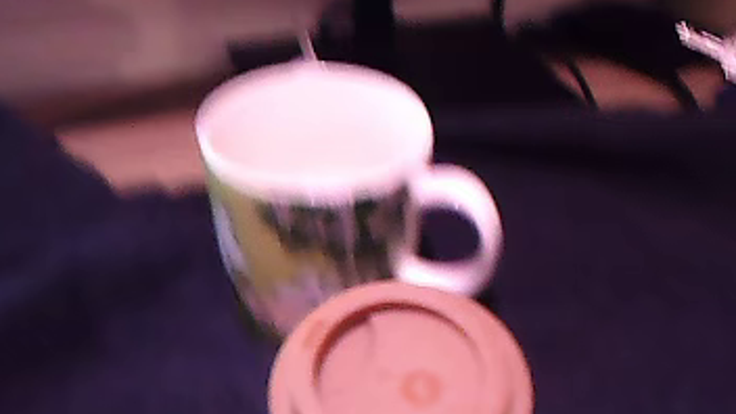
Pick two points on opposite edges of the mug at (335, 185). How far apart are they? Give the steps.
Actual size ≈ 7.8 cm
Endpoints: (212, 213), (431, 164)
Size in the image = √((431 - 212)² + (213 - 164)²) = 224 px
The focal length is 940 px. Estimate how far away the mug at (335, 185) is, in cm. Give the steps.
Depth = focal length × actual size / size in the image = 940 × 7.8 / 224 = 32.7 cm
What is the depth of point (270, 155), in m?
0.37
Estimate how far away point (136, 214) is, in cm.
41.2
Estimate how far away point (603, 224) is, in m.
0.40
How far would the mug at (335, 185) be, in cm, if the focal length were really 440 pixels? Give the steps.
Depth = focal length × actual size / size in the image = 440 × 7.8 / 224 = 15.3 cm
